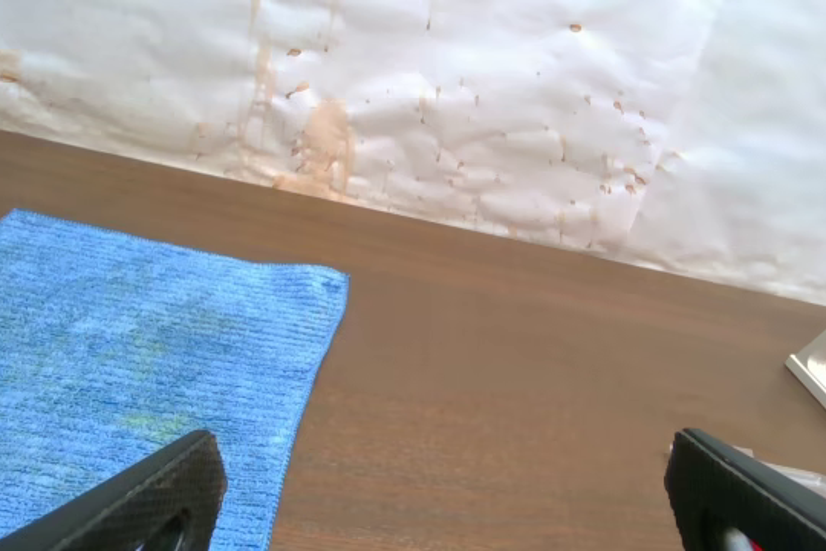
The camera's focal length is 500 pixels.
What's the left-right separation from the fingertips to the blue woven cloth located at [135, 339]? Measure in centimeters.
21.6 centimeters left
camera to the blue woven cloth distance pls
Measure in centimeters.
33.5 centimeters
